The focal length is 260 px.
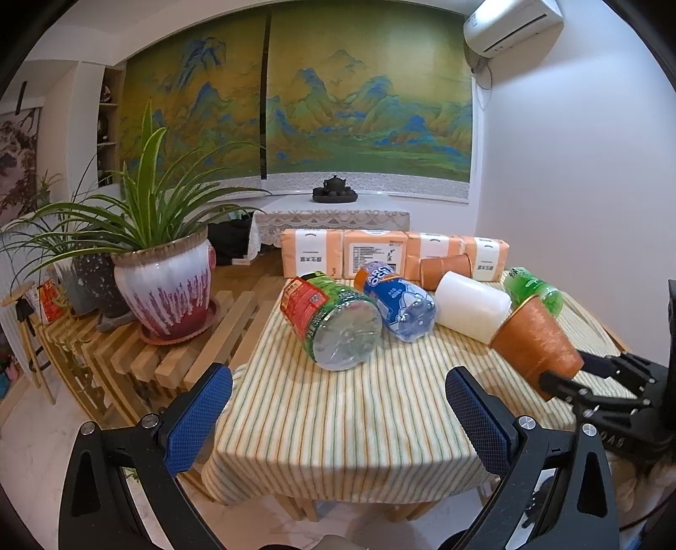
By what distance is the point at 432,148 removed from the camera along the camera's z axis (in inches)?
60.46

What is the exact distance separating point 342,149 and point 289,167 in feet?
1.26

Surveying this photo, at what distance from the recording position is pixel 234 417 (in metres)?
0.20

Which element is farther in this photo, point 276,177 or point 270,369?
point 276,177

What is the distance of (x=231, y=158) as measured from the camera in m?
1.58

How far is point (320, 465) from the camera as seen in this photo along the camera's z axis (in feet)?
0.56

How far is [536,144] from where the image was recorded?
2.999 feet

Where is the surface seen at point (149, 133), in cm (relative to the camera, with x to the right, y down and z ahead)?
(-18.3, -14.8, 16.6)

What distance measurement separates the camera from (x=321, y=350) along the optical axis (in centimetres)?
24.1

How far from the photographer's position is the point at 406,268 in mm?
470

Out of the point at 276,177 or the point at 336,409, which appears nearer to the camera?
the point at 336,409

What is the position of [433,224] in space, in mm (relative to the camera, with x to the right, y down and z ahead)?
(690, -465, 1779)

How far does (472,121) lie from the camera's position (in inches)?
55.23

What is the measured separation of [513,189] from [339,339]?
1.56 meters

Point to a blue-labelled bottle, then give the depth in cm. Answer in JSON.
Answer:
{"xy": [399, 305], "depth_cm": 29.1}

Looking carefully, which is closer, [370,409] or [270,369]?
[370,409]

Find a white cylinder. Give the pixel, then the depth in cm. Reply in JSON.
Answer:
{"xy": [471, 311], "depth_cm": 28.9}

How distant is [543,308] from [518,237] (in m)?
1.39

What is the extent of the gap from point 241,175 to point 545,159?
6.236 ft
